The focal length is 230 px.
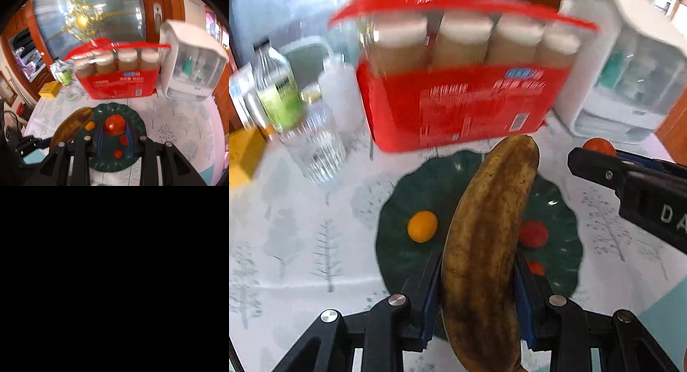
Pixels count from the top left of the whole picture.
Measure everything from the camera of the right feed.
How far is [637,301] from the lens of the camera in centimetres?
22.4

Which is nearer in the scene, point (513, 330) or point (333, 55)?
point (513, 330)

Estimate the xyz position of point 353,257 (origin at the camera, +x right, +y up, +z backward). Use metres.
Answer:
(-0.124, -0.082, -0.243)

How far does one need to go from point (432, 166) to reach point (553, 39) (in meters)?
0.229

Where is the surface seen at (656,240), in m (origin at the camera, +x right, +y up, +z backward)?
(0.343, -0.090, -0.279)

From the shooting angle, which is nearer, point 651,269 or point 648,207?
point 648,207

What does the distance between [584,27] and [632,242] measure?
0.325 m

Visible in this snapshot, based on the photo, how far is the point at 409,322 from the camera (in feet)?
0.228

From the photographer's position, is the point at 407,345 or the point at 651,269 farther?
the point at 651,269

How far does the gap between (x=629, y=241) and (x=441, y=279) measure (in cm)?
33.0

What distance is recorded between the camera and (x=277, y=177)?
294 millimetres

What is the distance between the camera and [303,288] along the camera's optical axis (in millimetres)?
211

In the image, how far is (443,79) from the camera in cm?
22.8

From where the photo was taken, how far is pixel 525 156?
0.400 feet

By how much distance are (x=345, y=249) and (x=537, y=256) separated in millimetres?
232

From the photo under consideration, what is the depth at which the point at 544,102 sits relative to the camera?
30.9 centimetres

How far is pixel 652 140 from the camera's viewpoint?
44.1 centimetres
